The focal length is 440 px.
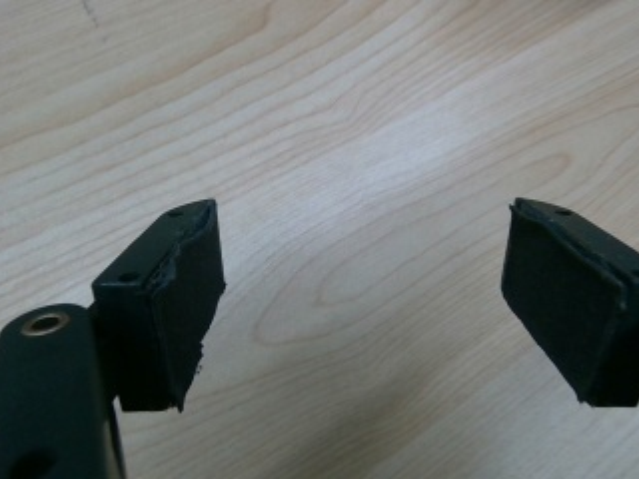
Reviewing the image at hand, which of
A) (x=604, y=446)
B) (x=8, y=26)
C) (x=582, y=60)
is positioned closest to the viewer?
(x=604, y=446)

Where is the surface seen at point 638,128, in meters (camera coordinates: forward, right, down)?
(0.161, 0.122, -0.043)

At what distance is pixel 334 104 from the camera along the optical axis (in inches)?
6.78

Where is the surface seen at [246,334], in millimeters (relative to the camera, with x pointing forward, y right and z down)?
(135, -22, 29)

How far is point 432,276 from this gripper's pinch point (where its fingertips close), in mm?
38

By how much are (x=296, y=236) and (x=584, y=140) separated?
0.114 metres

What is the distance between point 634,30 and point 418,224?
5.45 inches

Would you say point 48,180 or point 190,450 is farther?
point 48,180

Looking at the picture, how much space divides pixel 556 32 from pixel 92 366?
0.694ft

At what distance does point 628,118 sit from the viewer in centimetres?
16.3

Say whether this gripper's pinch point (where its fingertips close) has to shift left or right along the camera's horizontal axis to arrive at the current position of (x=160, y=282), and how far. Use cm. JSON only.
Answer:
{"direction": "left", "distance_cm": 4.1}

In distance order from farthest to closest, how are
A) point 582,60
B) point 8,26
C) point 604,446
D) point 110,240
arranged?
1. point 8,26
2. point 582,60
3. point 110,240
4. point 604,446

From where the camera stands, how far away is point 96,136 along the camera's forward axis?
0.557 ft

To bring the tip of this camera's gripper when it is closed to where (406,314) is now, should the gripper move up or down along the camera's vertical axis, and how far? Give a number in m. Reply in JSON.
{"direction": "down", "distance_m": 0.021}

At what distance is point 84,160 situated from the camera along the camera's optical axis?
16.5cm

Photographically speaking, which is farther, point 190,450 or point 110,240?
point 110,240

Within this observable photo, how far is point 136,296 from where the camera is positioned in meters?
0.070

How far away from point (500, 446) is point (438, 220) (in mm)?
72

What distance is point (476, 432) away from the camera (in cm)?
11.9

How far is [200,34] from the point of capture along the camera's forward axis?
0.629ft

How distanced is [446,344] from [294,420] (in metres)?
0.050

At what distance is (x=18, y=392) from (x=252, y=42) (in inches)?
6.64

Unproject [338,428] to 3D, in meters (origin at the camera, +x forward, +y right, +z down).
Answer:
(0.122, 0.005, 0.053)

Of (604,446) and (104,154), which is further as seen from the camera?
(104,154)

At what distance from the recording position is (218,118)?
6.74 inches

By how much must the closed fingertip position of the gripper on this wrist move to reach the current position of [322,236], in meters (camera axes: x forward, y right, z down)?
(0.037, -0.013, -0.003)

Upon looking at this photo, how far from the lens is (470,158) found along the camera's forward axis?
0.521 feet
